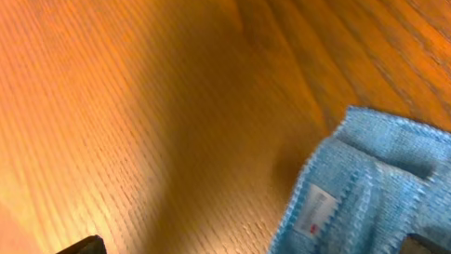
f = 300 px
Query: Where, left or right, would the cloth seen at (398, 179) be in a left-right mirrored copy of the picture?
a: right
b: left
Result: b
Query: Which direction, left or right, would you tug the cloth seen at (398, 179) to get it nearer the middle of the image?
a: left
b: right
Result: a
